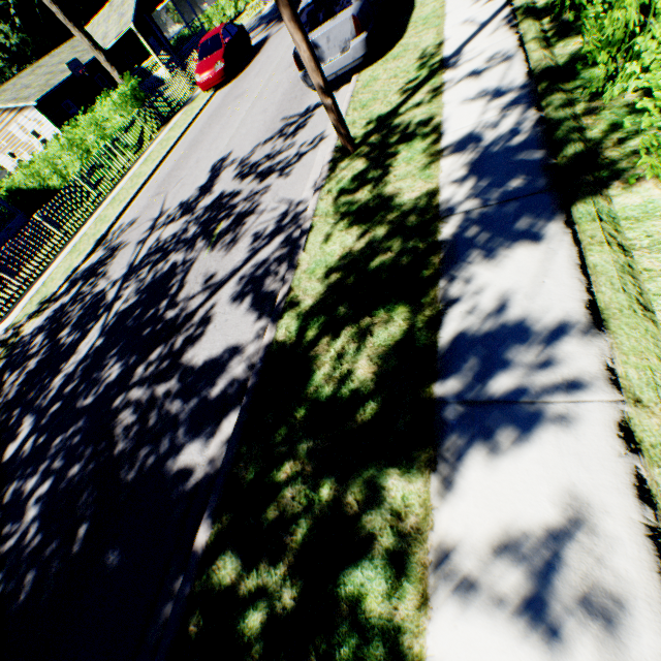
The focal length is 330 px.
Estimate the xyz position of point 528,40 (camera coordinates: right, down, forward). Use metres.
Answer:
(2.99, -4.38, 5.00)

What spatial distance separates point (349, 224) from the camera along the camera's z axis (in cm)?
458

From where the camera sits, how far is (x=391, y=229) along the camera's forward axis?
409cm

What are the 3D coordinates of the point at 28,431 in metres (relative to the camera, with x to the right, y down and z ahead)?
(-5.42, 1.81, 5.93)

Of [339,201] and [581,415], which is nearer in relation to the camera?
[581,415]

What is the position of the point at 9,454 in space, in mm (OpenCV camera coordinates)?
(-5606, 2176, 5777)

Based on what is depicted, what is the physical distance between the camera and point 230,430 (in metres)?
3.70

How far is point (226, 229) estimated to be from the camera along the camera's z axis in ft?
22.0

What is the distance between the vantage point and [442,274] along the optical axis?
3.35 meters

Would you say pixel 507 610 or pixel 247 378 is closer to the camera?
pixel 507 610

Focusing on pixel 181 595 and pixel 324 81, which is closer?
pixel 181 595

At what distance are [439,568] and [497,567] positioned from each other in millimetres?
340

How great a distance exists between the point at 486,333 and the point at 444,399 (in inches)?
26.8

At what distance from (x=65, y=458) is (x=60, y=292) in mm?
7033

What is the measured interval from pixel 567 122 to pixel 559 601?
4.48 m

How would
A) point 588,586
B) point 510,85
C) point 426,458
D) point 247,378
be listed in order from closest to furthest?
point 588,586
point 426,458
point 247,378
point 510,85

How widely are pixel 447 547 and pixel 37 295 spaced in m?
13.4

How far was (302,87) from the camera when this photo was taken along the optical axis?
9711 millimetres

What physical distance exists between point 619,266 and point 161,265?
25.0 ft

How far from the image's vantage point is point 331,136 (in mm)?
6809

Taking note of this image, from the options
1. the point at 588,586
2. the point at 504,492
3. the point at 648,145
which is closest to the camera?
the point at 588,586

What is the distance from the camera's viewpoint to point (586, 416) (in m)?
2.15

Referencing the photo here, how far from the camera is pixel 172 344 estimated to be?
525 centimetres
